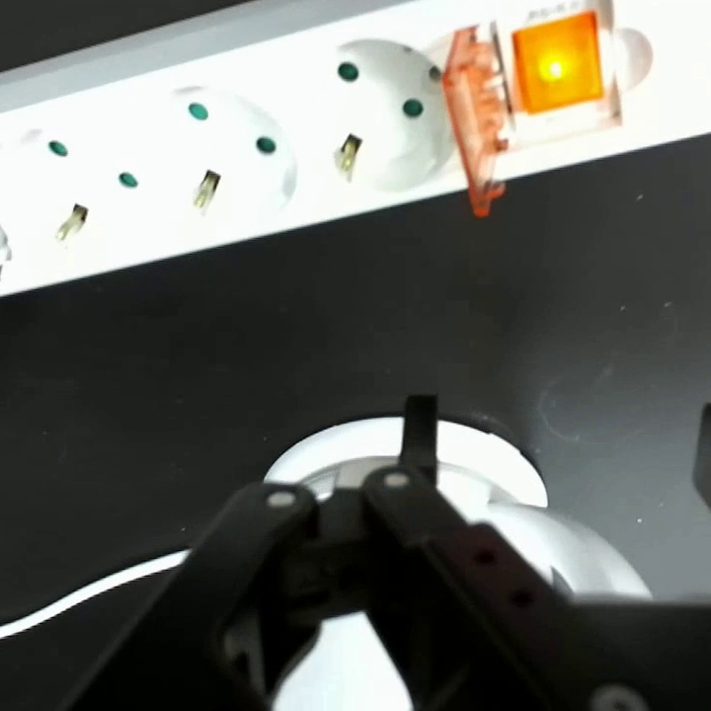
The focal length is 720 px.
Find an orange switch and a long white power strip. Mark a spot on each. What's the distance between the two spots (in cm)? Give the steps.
Orange switch: at (558, 45), depth ≈ 17.2 cm
Long white power strip: at (158, 146), depth ≈ 19.1 cm
Gap across the image ≈ 10.4 cm
Depth gap = 19.1 - 17.2 = 1.9 cm
Total distance = √(gap across the image² + depth gap²) = √(10.4² + 1.9²) = 10.6 cm
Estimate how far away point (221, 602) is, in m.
0.09
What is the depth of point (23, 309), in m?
0.27
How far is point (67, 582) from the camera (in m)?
0.39
